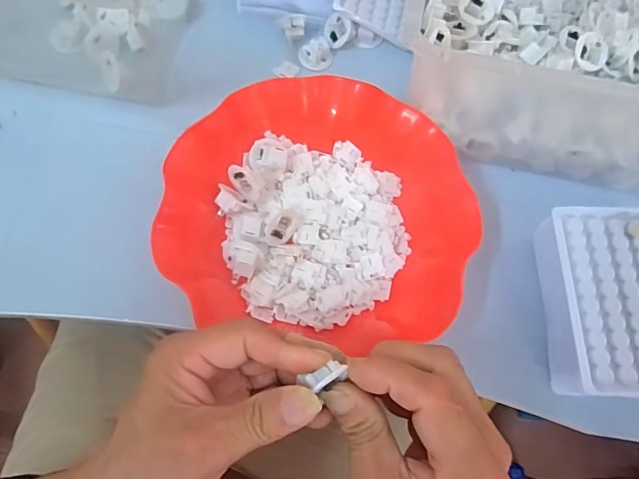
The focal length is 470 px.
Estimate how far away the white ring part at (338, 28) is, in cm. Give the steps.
Endpoints: (335, 11), (335, 50)
Actual span: about 3.9 cm
Span in the image = 50 - 11 = 39 px
Distance = focal length * actual span / span in the image = 470 * 3.9 / 39 = 47.0 cm
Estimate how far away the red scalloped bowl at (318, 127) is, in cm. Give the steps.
Endpoints: (153, 221), (481, 219)
Actual span: about 25.3 cm
Span in the image = sqrt((481 - 153)^2 + (221 - 219)^2) = 328 px
Distance = focal length * actual span / span in the image = 470 * 25.3 / 328 = 36.3 cm
